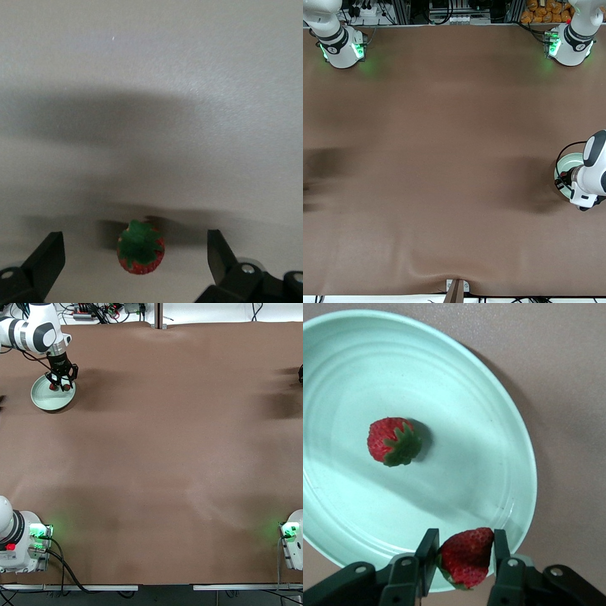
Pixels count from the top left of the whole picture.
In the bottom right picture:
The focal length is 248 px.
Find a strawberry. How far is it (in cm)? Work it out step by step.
Location: (466, 556)
Edges: (439, 552), (489, 560)
Size in the image = sqrt((489 - 439)**2 + (560 - 552)**2) = 51 px
Real size ~ 3.0 cm
Depth = focal length * real size / size in the image = 248 * 3.0 / 51 = 14.6 cm
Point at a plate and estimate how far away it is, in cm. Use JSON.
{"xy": [485, 424], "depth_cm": 15.4}
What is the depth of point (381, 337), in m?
0.141
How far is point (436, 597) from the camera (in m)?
0.233
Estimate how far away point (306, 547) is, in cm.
24.1
